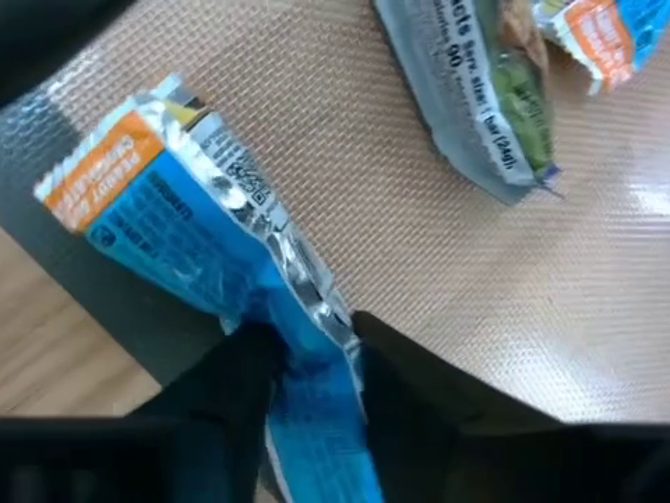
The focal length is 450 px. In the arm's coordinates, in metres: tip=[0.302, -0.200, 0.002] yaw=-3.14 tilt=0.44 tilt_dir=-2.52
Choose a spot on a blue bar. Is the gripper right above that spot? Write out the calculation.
Blue bar: at (189, 238)
Going straight down, the gripper lands at: (288, 319)
Gap right in the picture ≈ -0.032 m
Gap up in the picture ≈ 0.025 m
Picture right, in the arm's axes = (cos(yaw), sin(yaw)) = (cos(-3.14), sin(-3.14)) = (-1.000, -0.002)
Picture up, in the arm's axes = (-sin(yaw), cos(yaw)) = (0.002, -1.000)
Move = gap right · picture right + gap up · picture up = -0.032 · (-1.000, -0.002) + 0.025 · (0.002, -1.000) = (0.032, -0.025) m
New position = tip + move = (0.302, -0.200) + (0.032, -0.025) = (0.334, -0.225) m
Length of the move = √(0.032² + (-0.025)²) = 0.041 m
Lined up (within 0.02 m)? 0.041 ≥ 0.02, so no
